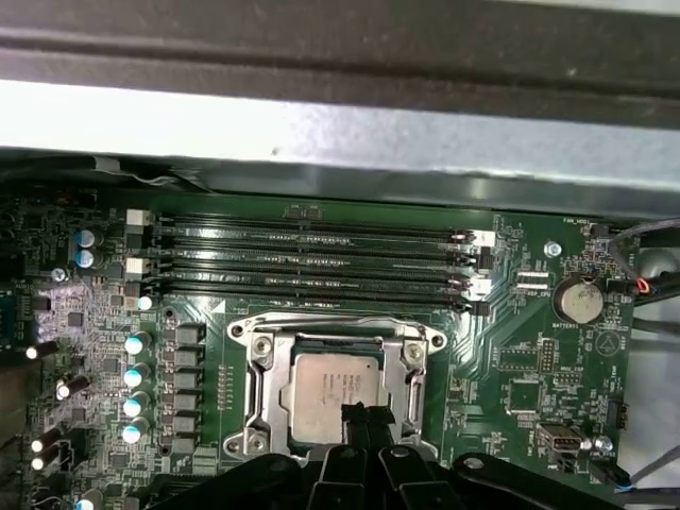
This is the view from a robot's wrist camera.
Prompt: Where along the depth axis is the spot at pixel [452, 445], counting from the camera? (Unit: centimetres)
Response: 20.4 centimetres

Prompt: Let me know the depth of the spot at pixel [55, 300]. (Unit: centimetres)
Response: 19.2 centimetres

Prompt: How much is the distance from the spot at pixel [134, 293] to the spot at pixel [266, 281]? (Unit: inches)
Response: 2.2 inches

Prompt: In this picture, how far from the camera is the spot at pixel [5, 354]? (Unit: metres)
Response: 0.188 metres

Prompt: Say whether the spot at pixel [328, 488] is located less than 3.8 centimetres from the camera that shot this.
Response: no

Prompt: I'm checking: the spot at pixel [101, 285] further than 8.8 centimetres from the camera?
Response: yes

